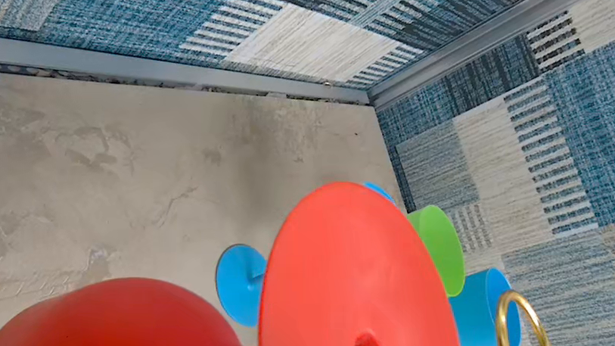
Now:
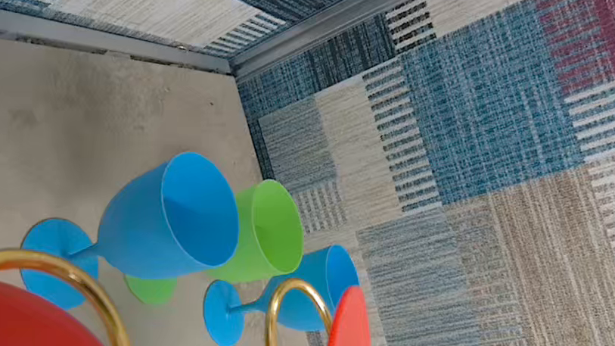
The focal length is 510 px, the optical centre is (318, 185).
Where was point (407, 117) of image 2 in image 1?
[554, 137]
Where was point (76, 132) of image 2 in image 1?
[251, 167]
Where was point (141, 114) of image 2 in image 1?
[301, 148]
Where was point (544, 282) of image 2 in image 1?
out of view
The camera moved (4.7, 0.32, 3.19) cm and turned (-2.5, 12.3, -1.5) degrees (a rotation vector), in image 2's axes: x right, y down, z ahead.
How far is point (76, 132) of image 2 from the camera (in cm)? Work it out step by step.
Match in image 1: (251, 167)
Lens distortion: small
With the camera's turn undone = (251, 167) rotated by (2.5, -12.3, 1.5) degrees = (135, 140)
Shift in x = 135 − 76 = 59 px
Pixels from centre = 135 − 318 = -183 px
Depth = (focal length × move right − pixels from centre × move ahead) ÷ shift = (510 × 4.7 − (-183) × 3.19) ÷ 59 = (2397 − (-583.77)) ÷ 59 = 2980.77 ÷ 59 = 50.5 cm
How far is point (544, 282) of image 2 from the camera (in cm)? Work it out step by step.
Match in image 1: out of view, so can't triangulate
Depth by eye ≈ 68.5 cm
